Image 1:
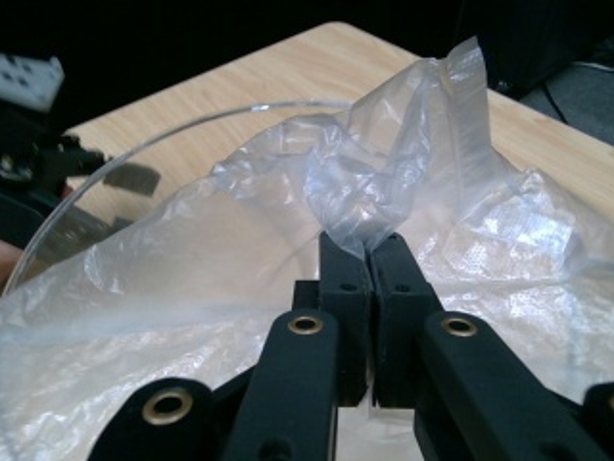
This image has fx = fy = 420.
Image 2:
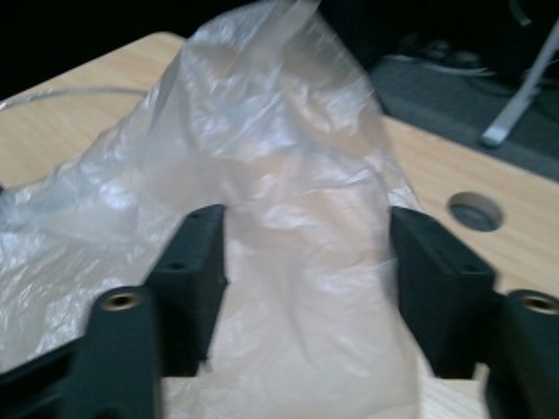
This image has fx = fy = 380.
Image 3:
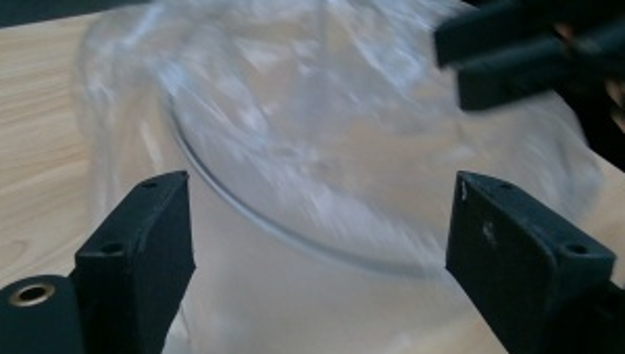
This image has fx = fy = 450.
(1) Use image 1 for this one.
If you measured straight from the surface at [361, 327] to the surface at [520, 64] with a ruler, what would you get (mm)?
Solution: Somewhere around 1612 mm.
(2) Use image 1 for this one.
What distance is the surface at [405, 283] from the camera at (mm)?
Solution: 80 mm or so.
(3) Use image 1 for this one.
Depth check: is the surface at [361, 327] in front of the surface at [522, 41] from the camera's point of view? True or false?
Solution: true
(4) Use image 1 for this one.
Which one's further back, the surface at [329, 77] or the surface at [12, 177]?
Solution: Farther: the surface at [329, 77]
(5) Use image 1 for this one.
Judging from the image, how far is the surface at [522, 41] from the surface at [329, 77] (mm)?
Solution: The distance is about 1167 mm.
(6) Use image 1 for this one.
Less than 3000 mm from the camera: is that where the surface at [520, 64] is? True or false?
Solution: true
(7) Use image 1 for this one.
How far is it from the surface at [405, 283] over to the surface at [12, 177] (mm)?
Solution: About 251 mm apart.
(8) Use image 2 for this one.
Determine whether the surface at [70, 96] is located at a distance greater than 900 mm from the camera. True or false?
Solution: false
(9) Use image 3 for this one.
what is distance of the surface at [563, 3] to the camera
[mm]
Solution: 213 mm or so.
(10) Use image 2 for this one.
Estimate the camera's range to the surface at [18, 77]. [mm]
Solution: Close to 874 mm.
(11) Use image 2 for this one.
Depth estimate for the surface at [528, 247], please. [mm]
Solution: 325 mm, roughly.
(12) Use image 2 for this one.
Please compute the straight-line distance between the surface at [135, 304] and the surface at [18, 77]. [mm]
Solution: Best guess: 1056 mm.
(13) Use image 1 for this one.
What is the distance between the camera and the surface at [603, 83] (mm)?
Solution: Its depth is about 1553 mm.
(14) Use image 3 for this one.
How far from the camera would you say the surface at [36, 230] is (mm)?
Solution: Maybe 274 mm.
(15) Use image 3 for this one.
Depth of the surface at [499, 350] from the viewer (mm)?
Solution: 307 mm from the camera.
